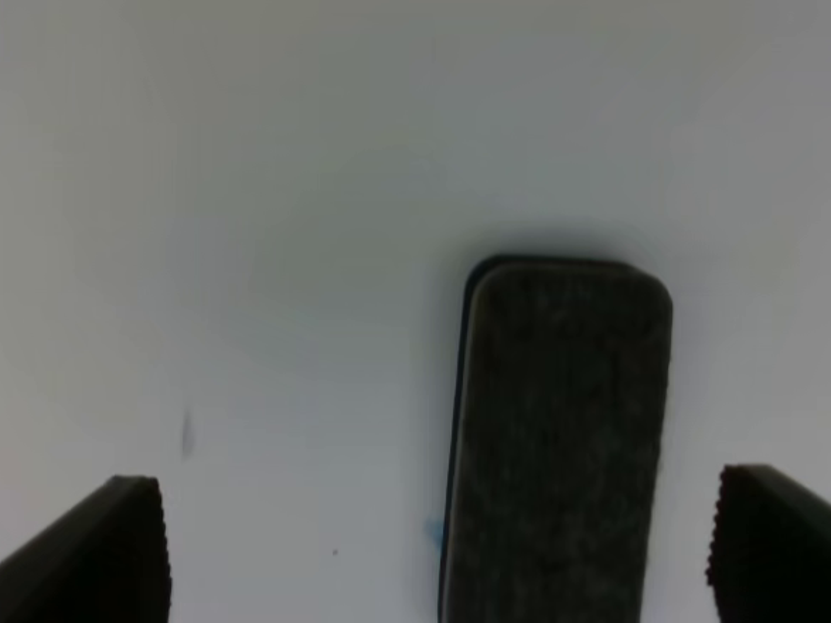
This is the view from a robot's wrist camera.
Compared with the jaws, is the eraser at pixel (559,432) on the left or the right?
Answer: right
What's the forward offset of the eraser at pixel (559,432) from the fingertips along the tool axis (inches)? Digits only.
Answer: 3.1
